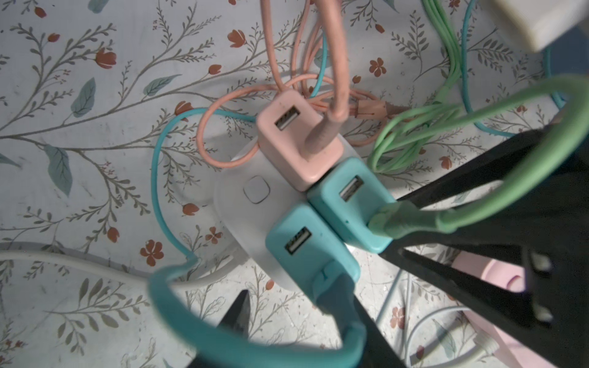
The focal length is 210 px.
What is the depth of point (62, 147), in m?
0.157
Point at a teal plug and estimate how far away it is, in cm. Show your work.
Location: (348, 196)
Opposite edges: (334, 230), (384, 186)
Apparent span = sqrt((384 - 334)^2 + (230 - 186)^2) = 67 px
True span ≈ 3.0 cm
Distance = focal length * true span / apparent span = 210 * 3.0 / 67 = 9.4 cm
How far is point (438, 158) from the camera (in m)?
0.184
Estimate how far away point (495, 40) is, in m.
0.203
